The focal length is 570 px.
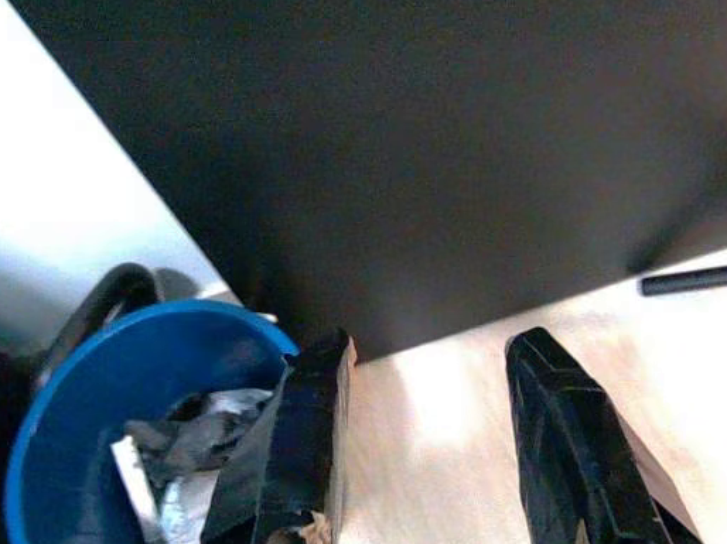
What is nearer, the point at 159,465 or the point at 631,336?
the point at 159,465

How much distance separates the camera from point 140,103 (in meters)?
0.406

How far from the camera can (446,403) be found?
791 mm

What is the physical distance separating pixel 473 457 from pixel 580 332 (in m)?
0.237

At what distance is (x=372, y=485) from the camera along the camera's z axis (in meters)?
0.758

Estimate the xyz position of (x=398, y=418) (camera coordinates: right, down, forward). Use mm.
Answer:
(48, 207, 795)

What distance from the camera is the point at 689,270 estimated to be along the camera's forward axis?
82.8 centimetres

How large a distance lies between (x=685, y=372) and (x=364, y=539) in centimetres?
48.2

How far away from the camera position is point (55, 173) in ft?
2.149

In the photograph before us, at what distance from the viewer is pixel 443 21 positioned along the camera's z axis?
0.399 meters

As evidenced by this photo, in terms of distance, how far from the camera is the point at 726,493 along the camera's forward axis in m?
0.678

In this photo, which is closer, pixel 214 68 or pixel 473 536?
pixel 214 68

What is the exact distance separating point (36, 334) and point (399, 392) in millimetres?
577

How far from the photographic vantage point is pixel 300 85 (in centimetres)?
41.8

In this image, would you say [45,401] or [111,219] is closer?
[45,401]

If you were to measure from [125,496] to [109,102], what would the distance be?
0.489 m

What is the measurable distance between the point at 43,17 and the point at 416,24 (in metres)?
0.235

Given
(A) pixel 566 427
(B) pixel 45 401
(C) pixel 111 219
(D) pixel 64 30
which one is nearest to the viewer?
(A) pixel 566 427

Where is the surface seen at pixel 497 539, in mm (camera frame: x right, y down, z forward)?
(165, 331, 694)

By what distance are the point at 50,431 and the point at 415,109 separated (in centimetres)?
49.4

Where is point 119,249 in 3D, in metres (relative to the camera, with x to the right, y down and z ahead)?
(-0.336, -0.031, 0.785)

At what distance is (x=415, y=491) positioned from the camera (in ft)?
2.431

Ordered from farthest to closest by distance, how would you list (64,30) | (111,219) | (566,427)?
1. (111,219)
2. (64,30)
3. (566,427)
